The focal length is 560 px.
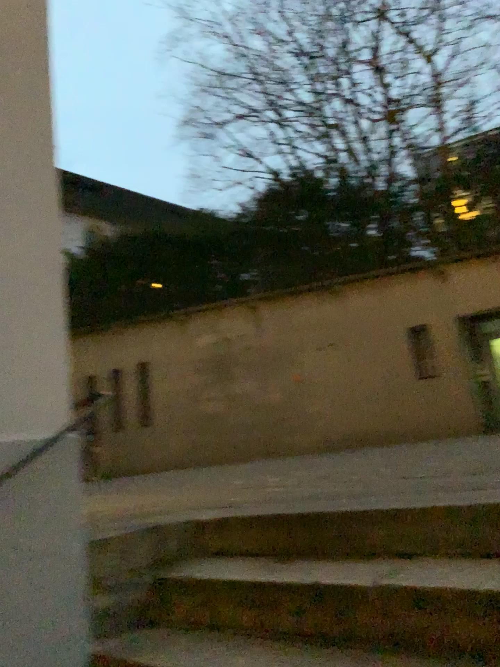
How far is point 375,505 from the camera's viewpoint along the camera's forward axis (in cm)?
196

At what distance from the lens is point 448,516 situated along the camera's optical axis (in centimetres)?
177

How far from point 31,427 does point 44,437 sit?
56 mm

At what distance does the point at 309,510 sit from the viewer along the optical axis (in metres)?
2.01

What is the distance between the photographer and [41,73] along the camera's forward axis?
86.9 inches

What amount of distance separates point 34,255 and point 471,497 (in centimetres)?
170

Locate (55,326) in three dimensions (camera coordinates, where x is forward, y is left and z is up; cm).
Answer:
(197, 69, 0)

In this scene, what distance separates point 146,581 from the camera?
6.46 ft

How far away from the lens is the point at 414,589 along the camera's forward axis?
1.54m

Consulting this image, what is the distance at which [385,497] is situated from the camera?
2107 millimetres

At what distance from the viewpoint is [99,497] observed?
251 cm

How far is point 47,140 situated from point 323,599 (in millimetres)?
1903

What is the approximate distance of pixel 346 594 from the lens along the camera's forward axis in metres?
1.69

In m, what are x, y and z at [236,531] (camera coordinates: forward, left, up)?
(2.20, 0.05, -0.81)

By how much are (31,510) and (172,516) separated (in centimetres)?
64

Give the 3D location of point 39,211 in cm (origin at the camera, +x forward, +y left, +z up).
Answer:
(206, 78, 43)

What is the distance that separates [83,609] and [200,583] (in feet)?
1.37
